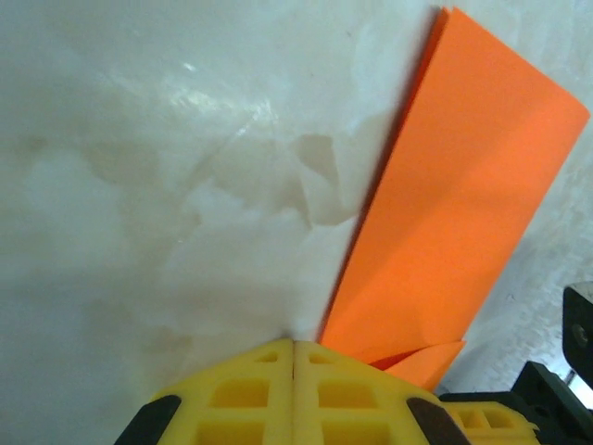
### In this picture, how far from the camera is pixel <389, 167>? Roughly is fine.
Maybe 9 cm.

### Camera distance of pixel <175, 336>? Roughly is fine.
Approximately 7 cm.

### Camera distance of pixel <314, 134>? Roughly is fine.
Roughly 7 cm from the viewpoint.

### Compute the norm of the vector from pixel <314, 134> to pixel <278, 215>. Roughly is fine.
About 2 cm.

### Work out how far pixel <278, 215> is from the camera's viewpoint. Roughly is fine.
7 cm, roughly.

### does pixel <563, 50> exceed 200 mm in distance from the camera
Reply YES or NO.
NO

